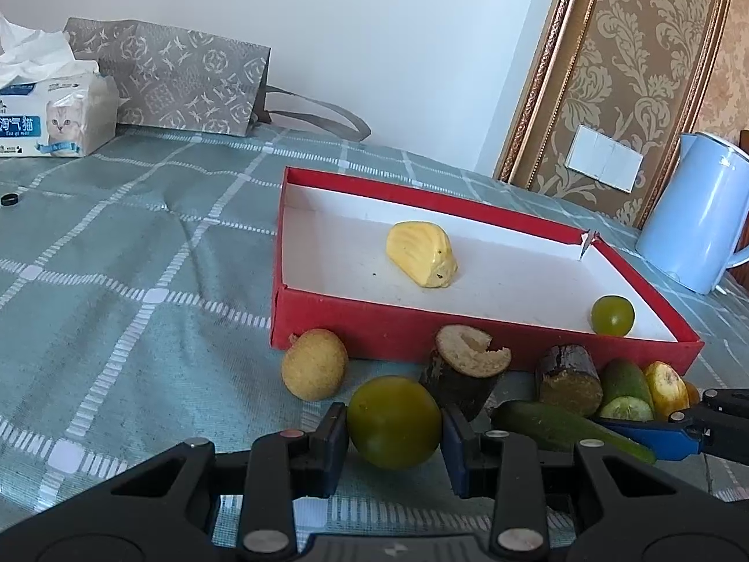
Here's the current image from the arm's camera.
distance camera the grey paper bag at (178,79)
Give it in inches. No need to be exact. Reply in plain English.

The distance from the camera to the grey paper bag at (178,79) is 17 inches.

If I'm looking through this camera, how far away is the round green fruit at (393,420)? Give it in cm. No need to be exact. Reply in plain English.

From the viewpoint of this photo, the round green fruit at (393,420) is 13 centimeters away.

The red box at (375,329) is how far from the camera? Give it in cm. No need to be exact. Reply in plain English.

From where the picture was taken, the red box at (375,329) is about 20 centimeters away.

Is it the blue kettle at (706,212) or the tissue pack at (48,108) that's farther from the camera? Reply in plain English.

Seen from the camera, of the blue kettle at (706,212) and the tissue pack at (48,108) the further one is the blue kettle.

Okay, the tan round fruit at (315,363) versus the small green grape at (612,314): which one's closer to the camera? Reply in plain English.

Between the tan round fruit at (315,363) and the small green grape at (612,314), the one that comes first in depth is the tan round fruit.

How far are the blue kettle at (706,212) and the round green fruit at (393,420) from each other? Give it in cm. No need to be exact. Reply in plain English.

The distance of the blue kettle at (706,212) from the round green fruit at (393,420) is about 63 centimeters.

